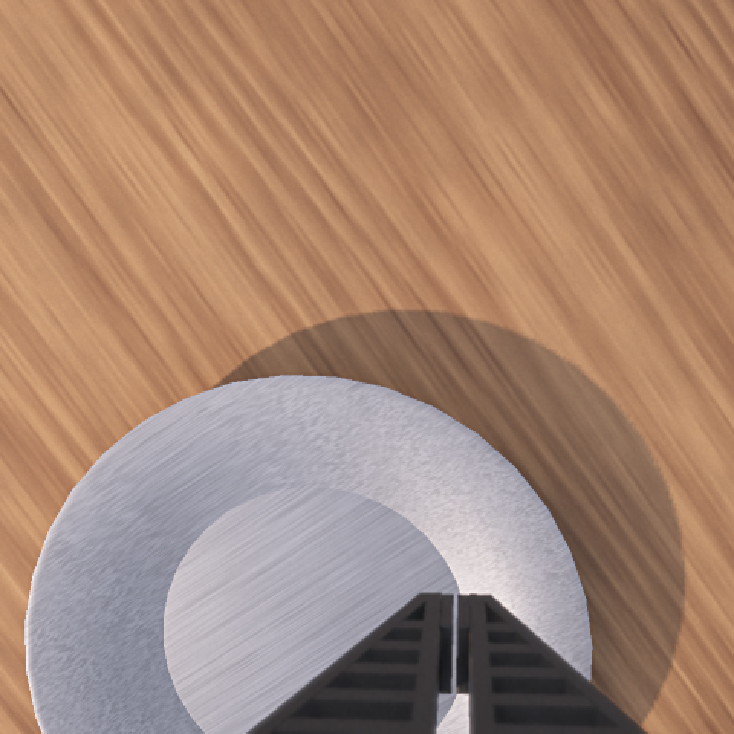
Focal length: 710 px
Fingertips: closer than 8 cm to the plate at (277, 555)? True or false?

false

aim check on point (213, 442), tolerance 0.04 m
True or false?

false

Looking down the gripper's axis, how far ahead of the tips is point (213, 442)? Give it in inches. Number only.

5.0

